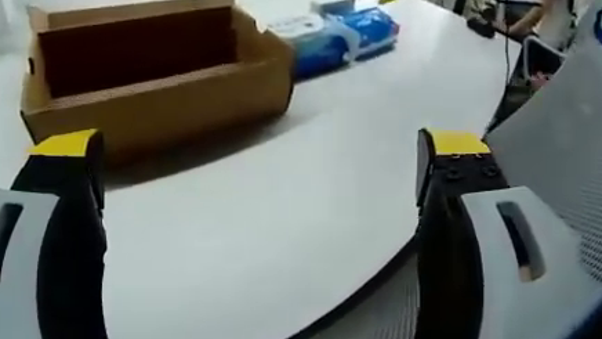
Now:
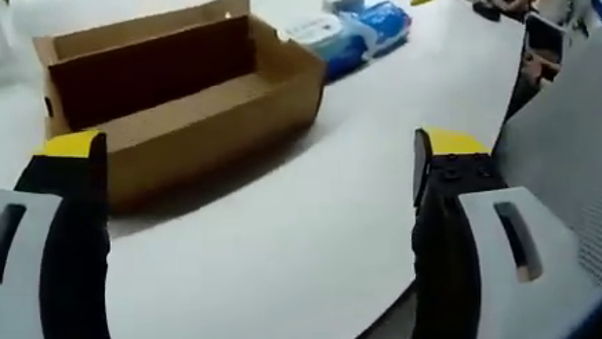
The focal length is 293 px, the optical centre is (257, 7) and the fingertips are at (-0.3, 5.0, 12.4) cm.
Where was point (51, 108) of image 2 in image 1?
[33, 67]
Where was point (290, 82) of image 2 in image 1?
[259, 65]
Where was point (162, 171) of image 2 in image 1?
[130, 133]
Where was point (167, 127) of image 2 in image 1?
[136, 90]
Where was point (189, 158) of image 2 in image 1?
[156, 124]
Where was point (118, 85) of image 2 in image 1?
[101, 57]
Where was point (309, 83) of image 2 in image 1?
[279, 69]
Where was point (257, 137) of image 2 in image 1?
[226, 116]
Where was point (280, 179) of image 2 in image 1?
[248, 159]
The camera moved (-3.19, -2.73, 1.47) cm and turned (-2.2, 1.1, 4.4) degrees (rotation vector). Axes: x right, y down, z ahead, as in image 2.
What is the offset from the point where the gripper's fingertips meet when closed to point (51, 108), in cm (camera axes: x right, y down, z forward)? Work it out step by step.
Match in image 1: (33, 67)
Lens distortion: too large to triangulate
Estimated depth ~ 22.3 cm
Right of the camera ~ -20.2 cm
Down from the camera ~ 9.9 cm
Offset = (right, down, depth) - fingertips = (-20.2, 9.9, 22.3) - (-0.3, 5.0, 12.4) = (-19.9, 4.9, 9.9) cm
If I closed now, would that point be between the fingertips? no
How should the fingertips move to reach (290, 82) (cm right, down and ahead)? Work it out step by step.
Match in image 1: (259, 65)
Lens distortion: small
With the camera's turn undone = (259, 65) rotated by (2.2, -1.1, -4.4) degrees = (257, 53)
Parallax in x = 257 - 290 = -33 px
Pixels from centre = 257 - 257 = 0 px
Depth = (focal length * move right - pixels from centre * move ahead) / parallax = (293 * (-3.19) - 0 * 1.47) / (-33) = (-934.67 - 0) / (-33) = -934.67 / (-33) = 28.3 cm
Right of the camera ~ 3.3 cm
Down from the camera ~ 7.4 cm
Offset = (right, down, depth) - fingertips = (3.3, 7.4, 28.3) - (-0.3, 5.0, 12.4) = (3.6, 2.4, 15.9) cm
If I closed now, would that point be between the fingertips? no
